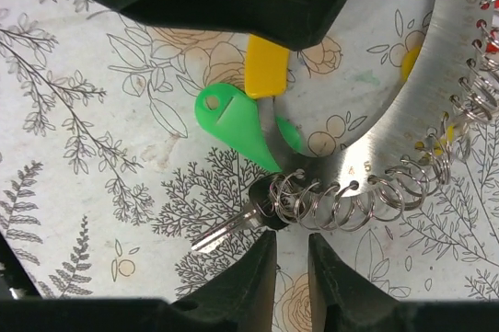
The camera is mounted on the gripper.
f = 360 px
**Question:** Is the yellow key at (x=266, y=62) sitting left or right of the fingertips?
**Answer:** Left.

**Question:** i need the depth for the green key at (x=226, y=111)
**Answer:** Around 144 millimeters.

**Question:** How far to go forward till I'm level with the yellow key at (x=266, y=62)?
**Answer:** Around 52 millimeters.

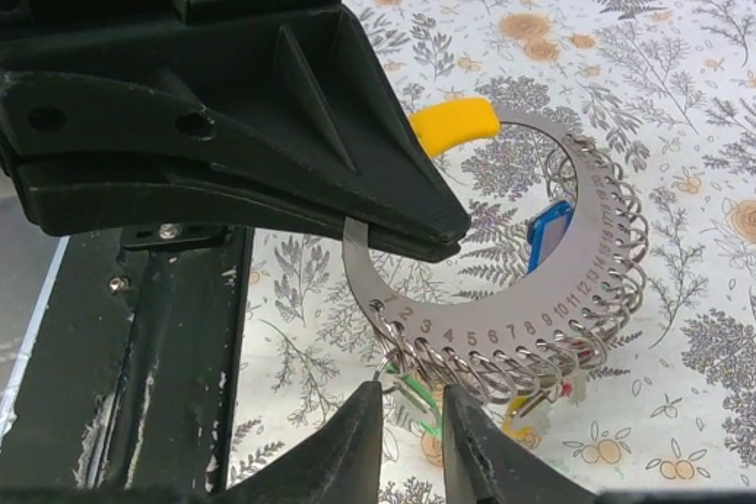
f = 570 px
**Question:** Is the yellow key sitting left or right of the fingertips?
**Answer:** Right.

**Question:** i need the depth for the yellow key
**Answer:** Around 199 millimeters.

